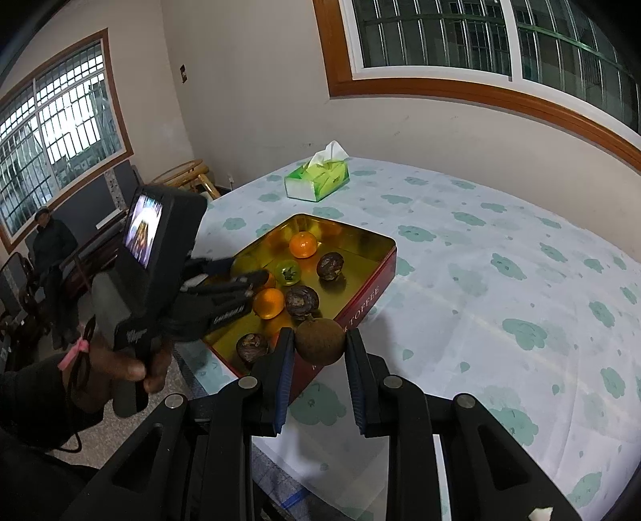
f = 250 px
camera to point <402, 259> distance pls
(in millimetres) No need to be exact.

341 mm

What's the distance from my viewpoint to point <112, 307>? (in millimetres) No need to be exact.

121 mm

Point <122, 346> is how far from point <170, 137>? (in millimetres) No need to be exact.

2924 mm

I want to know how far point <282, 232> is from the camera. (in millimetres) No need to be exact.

376 mm

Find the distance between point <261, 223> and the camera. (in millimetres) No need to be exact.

486 mm

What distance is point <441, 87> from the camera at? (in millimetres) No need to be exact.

560 mm

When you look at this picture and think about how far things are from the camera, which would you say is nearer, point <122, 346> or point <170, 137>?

point <122, 346>

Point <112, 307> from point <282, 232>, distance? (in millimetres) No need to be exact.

281 mm

